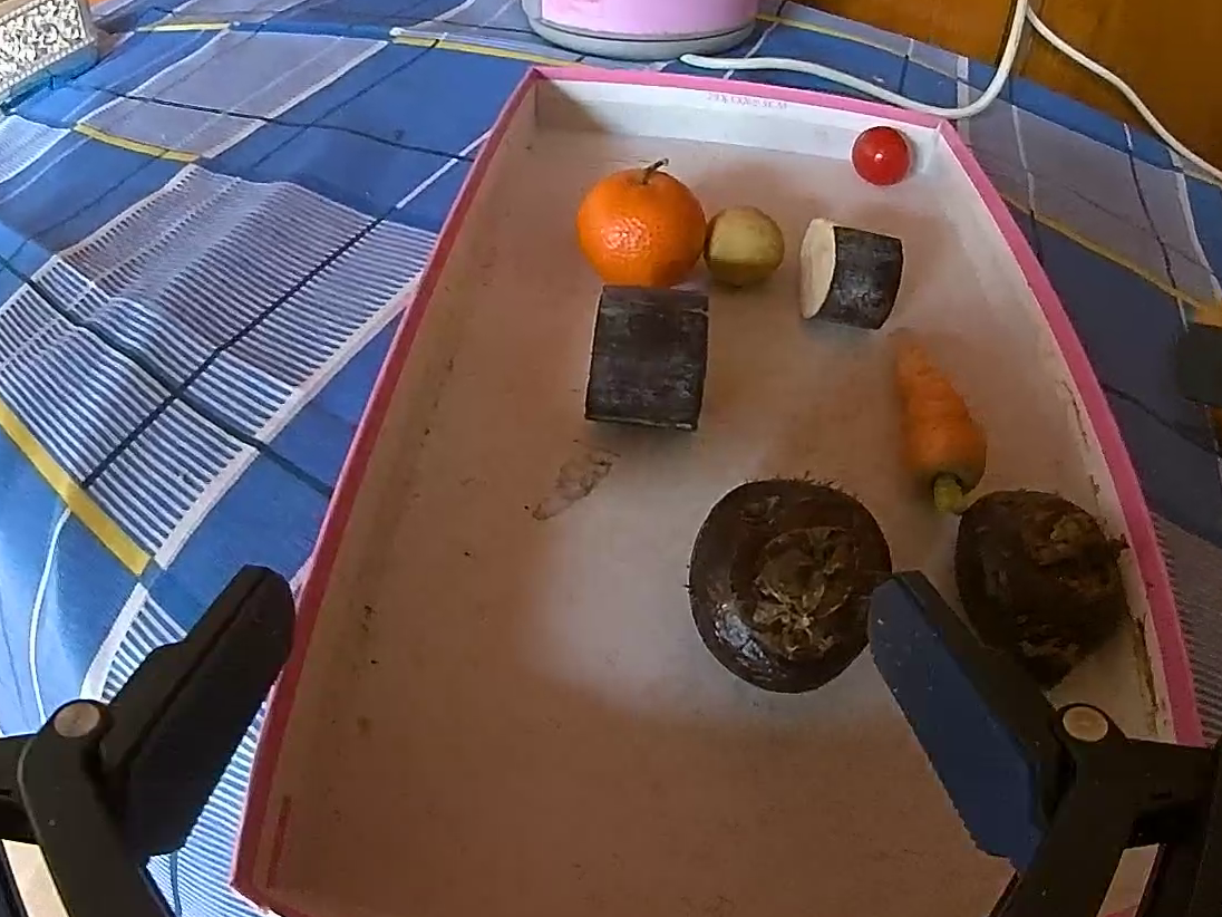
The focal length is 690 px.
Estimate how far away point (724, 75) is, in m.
0.346
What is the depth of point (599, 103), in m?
0.281
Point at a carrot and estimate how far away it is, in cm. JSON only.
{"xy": [940, 420], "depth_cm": 15.9}
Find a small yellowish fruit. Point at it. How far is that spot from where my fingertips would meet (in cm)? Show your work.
Where the fingertips would meet: pixel (580, 548), depth ≈ 13.1 cm
Small yellowish fruit: pixel (745, 247), depth ≈ 20.4 cm
Forward = object depth - fingertip depth = 20.4 - 13.1 = 7.3 cm
Right of the fingertips ≈ 5.0 cm
Down from the fingertips ≈ -7.2 cm
Straight-line distance = sqrt(forward^2 + right^2 + down^2) = sqrt(7.3^2 + 5.0^2 + (-7.2)^2) = 11.4 cm
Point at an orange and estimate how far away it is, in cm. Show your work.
Pixel: (641, 228)
Edges: (579, 244), (705, 214)
Size in the image = sqrt((705 - 579)^2 + (244 - 214)^2) = 130 px
True size ≈ 3.9 cm
Distance = focal length * true size / size in the image = 690 * 3.9 / 130 = 20.7 cm
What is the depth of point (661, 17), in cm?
33.8
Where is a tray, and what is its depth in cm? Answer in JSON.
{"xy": [410, 364], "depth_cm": 16.7}
